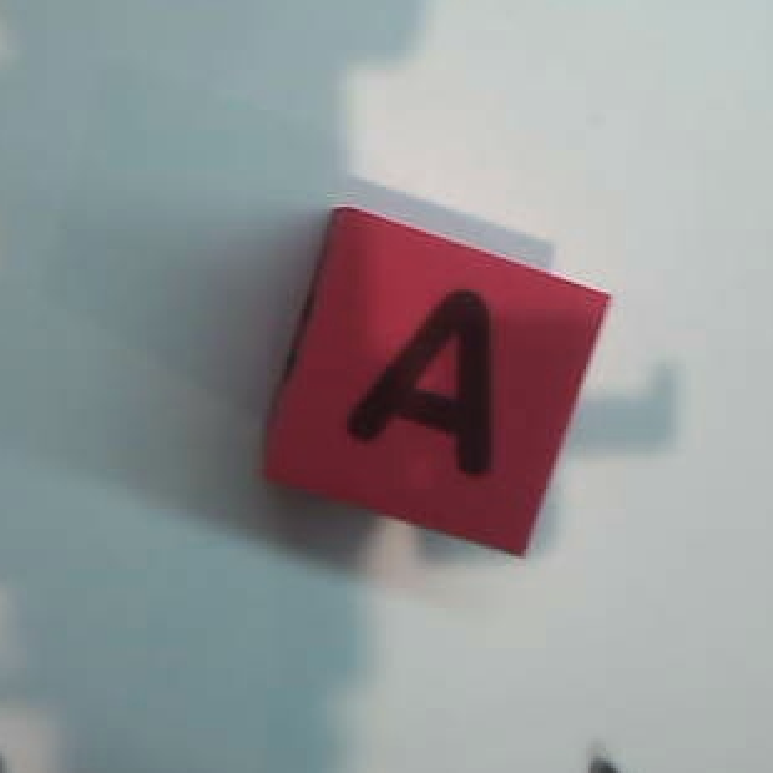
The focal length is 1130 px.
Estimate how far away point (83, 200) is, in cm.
24.1
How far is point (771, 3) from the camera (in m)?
0.25
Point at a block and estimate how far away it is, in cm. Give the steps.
Location: (440, 360)
Edges: (294, 339), (566, 421)
Apparent size = √((566 - 294)² + (421 - 339)²) = 284 px
Real size ≈ 5.1 cm
Depth = focal length × real size / apparent size = 1130 × 5.1 / 284 = 20.3 cm
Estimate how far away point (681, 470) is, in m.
0.26
